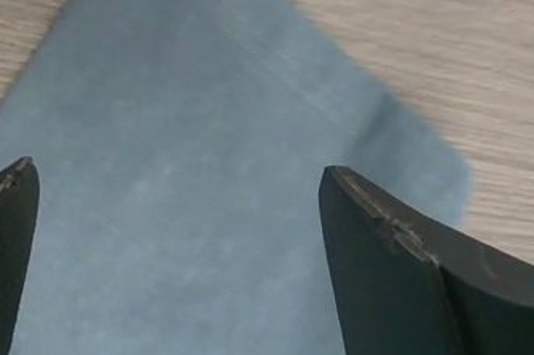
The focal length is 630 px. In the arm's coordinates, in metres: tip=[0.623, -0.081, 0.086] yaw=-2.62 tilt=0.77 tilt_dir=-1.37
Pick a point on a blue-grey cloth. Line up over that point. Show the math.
Blue-grey cloth: at (184, 107)
Spot straight below the gripper: (132, 122)
Gap right in the picture ≈ 0.017 m
Gap up in the picture ≈ 0.004 m
Picture right, in the arm's axes = (cos(yaw), sin(yaw)) = (cos(-2.62), sin(-2.62)) = (-0.867, -0.498)
Picture up, in the arm's axes = (-sin(yaw), cos(yaw)) = (0.498, -0.867)
Move = gap right * picture right + gap up * picture up = 0.017 * (-0.867, -0.498) + 0.004 * (0.498, -0.867) = (-0.013, -0.012) m
New position = tip + move = (0.623, -0.081) + (-0.013, -0.012) = (0.610, -0.093) m
Length of the move = sqrt((-0.013)^2 + (-0.012)^2) = 0.018 m
Already lined up (within 0.02 m)? 0.018 < 0.02, so yes
